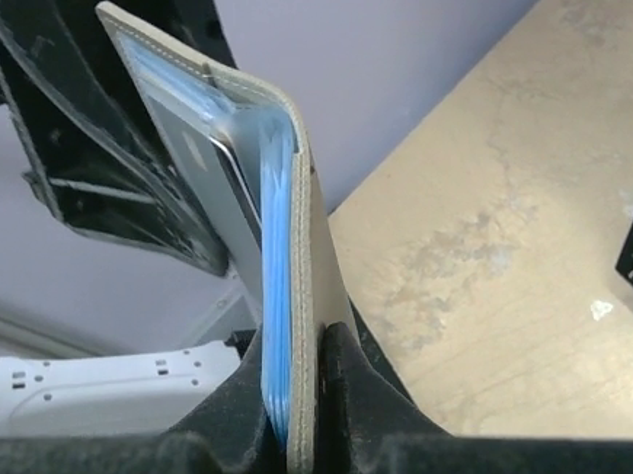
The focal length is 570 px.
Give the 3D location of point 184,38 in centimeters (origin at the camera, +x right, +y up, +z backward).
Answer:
(-5.0, 7.5, -21.9)

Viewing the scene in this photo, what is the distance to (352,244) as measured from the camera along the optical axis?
697 mm

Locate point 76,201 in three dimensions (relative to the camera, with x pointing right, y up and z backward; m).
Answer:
(-0.096, 0.014, -0.228)

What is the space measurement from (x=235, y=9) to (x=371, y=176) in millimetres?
257

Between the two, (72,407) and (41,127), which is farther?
(72,407)

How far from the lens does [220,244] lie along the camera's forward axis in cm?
19.8

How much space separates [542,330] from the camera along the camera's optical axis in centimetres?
48.8

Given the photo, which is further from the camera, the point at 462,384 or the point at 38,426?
the point at 462,384

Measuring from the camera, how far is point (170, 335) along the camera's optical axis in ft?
2.700

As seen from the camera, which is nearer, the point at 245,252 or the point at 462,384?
the point at 245,252

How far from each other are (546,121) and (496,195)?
3.57 inches

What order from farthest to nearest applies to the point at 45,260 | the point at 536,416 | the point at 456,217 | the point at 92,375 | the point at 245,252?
the point at 45,260 → the point at 456,217 → the point at 536,416 → the point at 92,375 → the point at 245,252

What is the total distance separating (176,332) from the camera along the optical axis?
824mm

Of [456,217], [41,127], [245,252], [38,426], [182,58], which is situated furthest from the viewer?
[456,217]

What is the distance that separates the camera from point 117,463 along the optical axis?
33mm

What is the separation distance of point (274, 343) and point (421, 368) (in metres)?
0.489

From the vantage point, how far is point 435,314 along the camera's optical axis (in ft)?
1.870

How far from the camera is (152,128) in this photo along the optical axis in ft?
0.656

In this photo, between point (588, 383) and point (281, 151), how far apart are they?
421mm

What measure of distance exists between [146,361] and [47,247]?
0.301m

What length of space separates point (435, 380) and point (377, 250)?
18.2 cm

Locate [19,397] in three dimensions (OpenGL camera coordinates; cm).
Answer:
(-21.2, -11.5, -39.7)

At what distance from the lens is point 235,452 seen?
6.8cm
